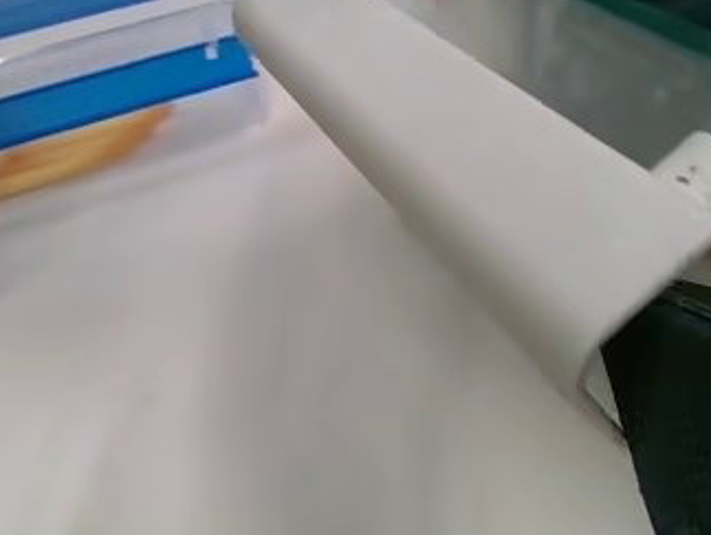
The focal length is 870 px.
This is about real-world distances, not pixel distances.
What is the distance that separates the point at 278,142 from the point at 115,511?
210 mm

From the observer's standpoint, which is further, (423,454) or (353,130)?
(423,454)

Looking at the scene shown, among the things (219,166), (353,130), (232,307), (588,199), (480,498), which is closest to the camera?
(588,199)

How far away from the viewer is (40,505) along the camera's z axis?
0.759ft

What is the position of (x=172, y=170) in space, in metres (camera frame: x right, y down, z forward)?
(-0.082, -0.043, 0.380)

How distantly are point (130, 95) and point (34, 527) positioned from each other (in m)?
0.20

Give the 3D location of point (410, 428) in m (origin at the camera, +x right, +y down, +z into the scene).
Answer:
(0.014, 0.045, 0.250)

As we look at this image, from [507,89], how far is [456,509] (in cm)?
13.7

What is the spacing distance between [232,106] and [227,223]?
0.343ft

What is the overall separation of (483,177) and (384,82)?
0.03m

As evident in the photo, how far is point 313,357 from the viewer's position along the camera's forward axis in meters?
0.28

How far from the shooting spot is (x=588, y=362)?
0.295 ft

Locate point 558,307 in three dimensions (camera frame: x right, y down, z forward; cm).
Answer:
(2.0, 0.4, 9.3)

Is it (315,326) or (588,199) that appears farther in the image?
(315,326)

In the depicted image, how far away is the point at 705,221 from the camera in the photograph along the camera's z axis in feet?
0.31

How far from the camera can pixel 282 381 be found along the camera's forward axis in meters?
0.27

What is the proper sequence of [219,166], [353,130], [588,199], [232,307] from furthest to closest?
[219,166] > [232,307] > [353,130] > [588,199]

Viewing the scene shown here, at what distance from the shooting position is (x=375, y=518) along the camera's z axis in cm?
22.6

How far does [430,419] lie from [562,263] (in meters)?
0.16

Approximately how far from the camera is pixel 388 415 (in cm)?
25.4

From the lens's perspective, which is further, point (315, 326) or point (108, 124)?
point (108, 124)

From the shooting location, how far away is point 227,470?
0.24m

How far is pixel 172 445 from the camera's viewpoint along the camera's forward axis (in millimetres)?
247
